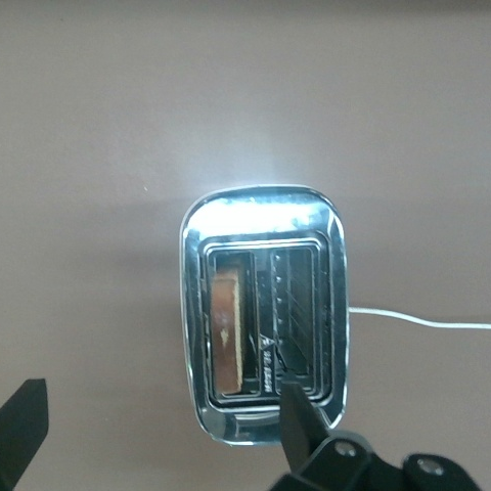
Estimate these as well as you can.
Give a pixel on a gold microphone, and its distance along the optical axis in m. I don't see the gold microphone anywhere in the frame.
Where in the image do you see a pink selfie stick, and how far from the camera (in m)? This image doesn't seem to have a pink selfie stick in it.
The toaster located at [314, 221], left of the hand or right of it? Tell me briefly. Confirmed: right.
